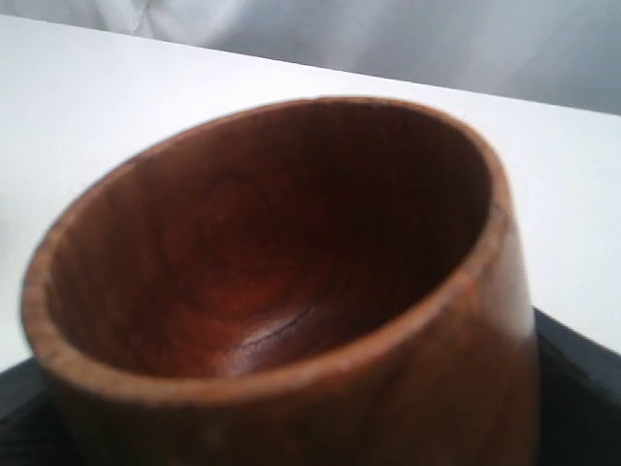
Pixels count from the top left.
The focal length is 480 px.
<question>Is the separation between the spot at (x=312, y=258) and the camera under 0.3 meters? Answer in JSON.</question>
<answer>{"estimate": true}</answer>
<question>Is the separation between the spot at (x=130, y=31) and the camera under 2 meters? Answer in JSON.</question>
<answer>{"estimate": true}</answer>
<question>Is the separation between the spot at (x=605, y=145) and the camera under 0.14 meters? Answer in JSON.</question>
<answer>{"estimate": false}</answer>
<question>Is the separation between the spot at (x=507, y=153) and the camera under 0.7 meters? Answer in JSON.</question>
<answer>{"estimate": true}</answer>
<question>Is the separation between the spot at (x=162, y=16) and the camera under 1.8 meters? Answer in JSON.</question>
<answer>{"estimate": true}</answer>
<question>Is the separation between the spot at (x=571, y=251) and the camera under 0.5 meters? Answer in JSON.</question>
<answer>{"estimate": true}</answer>
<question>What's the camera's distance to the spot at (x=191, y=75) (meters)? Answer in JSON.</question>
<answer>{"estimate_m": 0.441}</answer>
